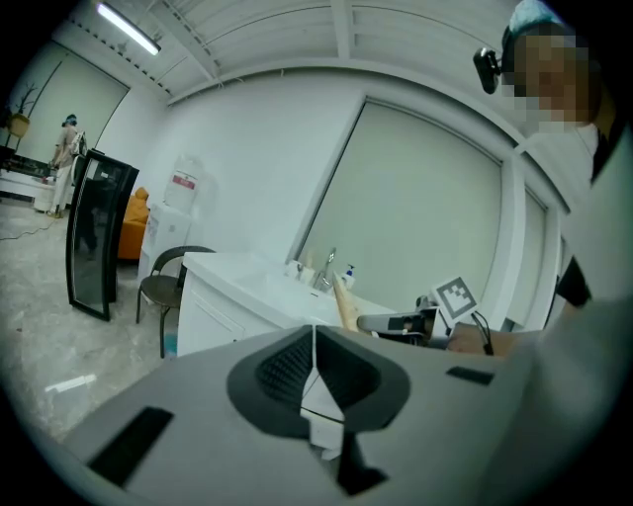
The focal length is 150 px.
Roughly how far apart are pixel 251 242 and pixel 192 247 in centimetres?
57.2

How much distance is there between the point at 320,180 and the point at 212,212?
913 millimetres

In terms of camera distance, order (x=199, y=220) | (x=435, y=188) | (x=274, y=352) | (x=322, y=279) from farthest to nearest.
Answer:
(x=199, y=220) > (x=435, y=188) > (x=322, y=279) > (x=274, y=352)

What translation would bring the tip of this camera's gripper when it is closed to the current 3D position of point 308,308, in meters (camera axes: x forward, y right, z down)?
(0.620, -0.049, 0.233)

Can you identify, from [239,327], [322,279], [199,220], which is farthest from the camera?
[199,220]

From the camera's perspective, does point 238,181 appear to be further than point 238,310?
Yes

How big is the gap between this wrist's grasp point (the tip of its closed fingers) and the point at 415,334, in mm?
172

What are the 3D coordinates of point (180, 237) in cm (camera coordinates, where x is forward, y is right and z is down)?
(102.8, -117.3, -13.0)

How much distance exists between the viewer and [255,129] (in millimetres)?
1039

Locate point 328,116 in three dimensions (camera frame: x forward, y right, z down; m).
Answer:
(0.924, 0.099, -1.070)

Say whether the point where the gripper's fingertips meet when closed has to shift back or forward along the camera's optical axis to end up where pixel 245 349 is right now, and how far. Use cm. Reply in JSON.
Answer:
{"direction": "back", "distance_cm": 4.3}

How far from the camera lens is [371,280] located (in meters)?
0.99

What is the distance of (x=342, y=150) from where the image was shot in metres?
1.07

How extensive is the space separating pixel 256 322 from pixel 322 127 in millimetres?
1286

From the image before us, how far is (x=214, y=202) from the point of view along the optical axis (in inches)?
42.18

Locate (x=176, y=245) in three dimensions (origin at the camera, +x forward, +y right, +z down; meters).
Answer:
(1.004, -1.194, -0.061)

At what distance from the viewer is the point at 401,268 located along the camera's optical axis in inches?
37.75

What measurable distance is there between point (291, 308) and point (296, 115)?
145.6 cm

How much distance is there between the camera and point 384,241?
3.238ft

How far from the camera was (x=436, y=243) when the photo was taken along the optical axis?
92.0 centimetres

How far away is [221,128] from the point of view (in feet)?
3.70

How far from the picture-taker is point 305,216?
952mm

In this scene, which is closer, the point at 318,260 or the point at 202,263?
the point at 202,263

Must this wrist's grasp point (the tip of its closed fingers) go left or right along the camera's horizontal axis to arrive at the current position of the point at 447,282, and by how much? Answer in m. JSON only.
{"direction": "right", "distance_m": 0.189}

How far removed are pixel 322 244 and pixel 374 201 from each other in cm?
49.2

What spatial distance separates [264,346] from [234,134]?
1.70 m

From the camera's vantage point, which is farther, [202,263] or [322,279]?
[322,279]
